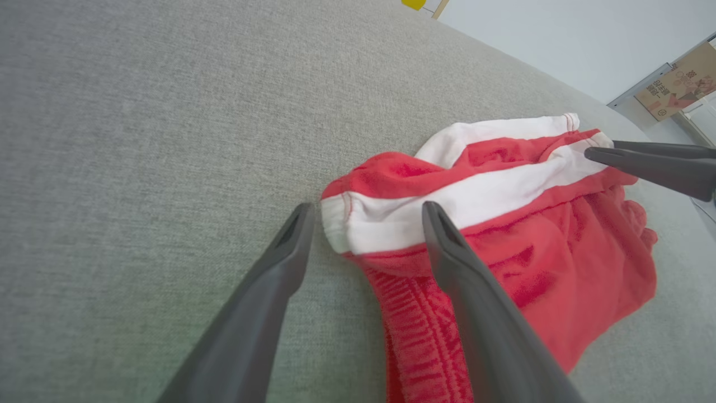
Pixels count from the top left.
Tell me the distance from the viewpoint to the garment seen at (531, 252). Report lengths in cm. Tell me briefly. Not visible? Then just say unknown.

Estimated at 15.0cm.

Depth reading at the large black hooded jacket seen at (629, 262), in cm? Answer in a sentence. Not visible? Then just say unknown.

unknown

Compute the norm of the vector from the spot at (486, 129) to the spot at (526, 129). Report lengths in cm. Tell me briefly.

approx 5.8cm

